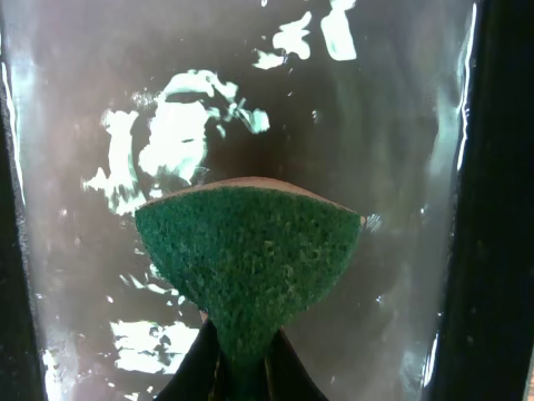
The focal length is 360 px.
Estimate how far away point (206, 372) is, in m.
0.063
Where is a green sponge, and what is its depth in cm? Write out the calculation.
Position in the image: (249, 245)
Edge pixels: (186, 295), (313, 195)
Size in pixels = √((313 - 186)² + (295 - 195)²) = 162 px
True size ≈ 3.8 cm
Distance from the camera = focal length × true size / size in pixels = 360 × 3.8 / 162 = 8.4 cm
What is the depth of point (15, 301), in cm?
14.4
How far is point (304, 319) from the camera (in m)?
0.152
